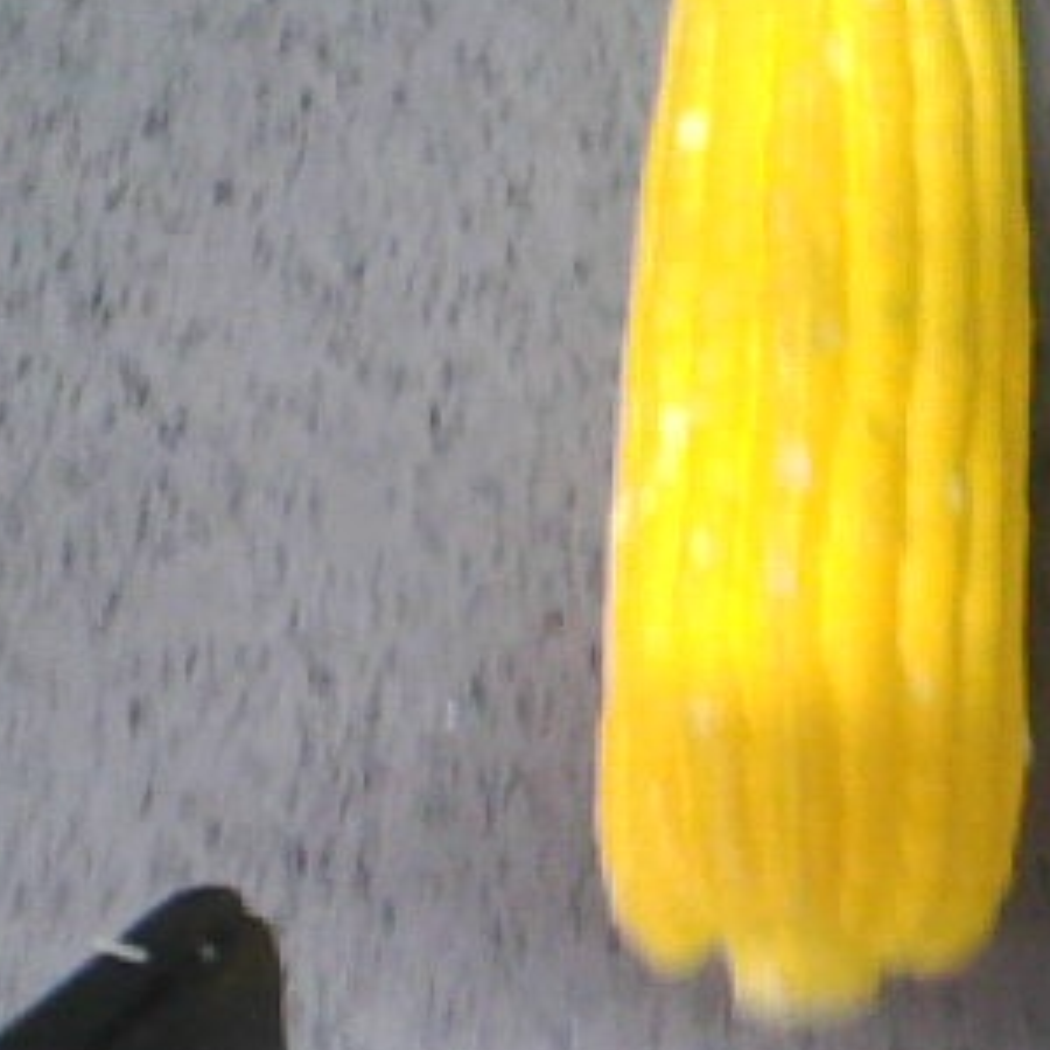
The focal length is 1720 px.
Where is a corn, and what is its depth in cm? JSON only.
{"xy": [810, 743], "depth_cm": 18.8}
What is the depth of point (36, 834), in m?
0.231
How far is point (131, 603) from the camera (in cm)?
23.6
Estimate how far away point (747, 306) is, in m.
0.198
